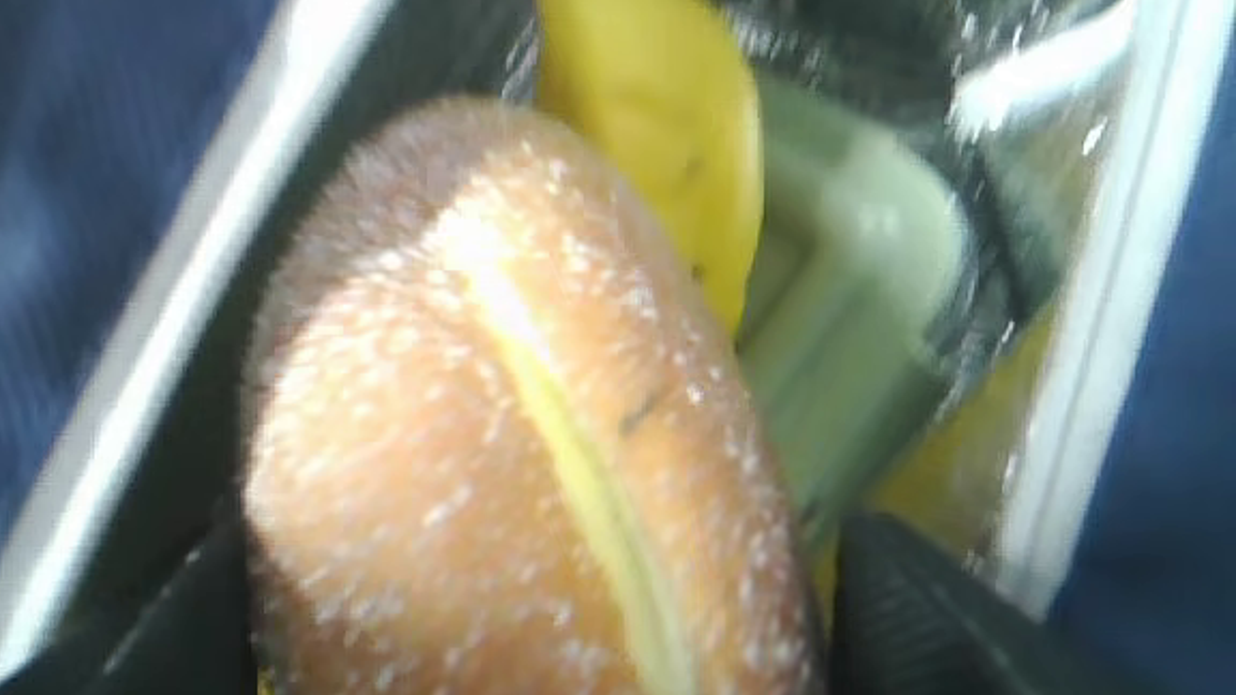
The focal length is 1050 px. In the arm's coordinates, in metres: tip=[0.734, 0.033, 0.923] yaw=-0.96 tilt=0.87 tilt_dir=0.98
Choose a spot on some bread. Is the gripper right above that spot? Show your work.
Bread: pixel (537, 620)
Spot straight below the gripper: (544, 589)
Error right in the image ≈ 0.007 m
Error up in the image ≈ -0.006 m
Image right, in the arm's axes = (cos(yaw), sin(yaw)) = (cos(-0.96), sin(-0.96)) = (0.574, -0.819)
Image up, in the arm's axes = (-sin(yaw), cos(yaw)) = (0.819, 0.574)
Move = error right × image right + error up × image up = 0.007 × (0.574, -0.819) + (-0.006) × (0.819, 0.574) = (-0.001, -0.009) m
Target = tip + move = (0.734, 0.033) + (-0.001, -0.009) = (0.733, 0.024) m
Length of the move = √((-0.001)² + (-0.009)²) = 0.009 m
Lined up (within 0.02 m)? 0.009 < 0.02, so yes
